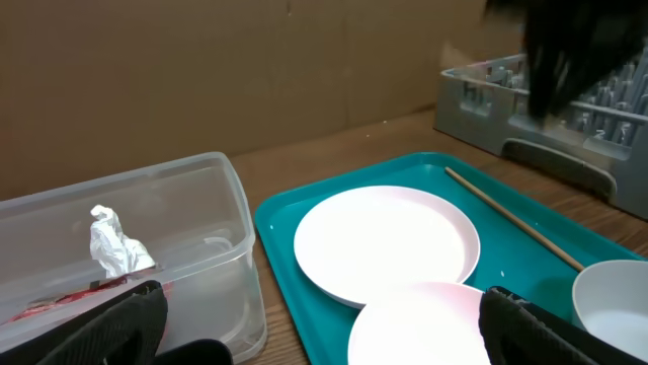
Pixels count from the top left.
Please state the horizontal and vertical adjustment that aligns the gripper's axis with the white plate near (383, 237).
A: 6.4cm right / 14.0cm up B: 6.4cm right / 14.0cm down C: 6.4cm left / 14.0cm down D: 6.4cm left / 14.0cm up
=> B
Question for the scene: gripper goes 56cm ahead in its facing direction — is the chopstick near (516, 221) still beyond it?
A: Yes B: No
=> B
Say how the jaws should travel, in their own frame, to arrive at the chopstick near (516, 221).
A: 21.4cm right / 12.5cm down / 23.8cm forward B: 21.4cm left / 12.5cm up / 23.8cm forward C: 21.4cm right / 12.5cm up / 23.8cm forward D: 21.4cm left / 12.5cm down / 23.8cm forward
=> A
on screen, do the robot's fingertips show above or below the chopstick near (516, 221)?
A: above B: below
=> B
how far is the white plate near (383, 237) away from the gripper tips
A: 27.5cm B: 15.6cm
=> A
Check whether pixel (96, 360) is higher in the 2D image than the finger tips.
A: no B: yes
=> A
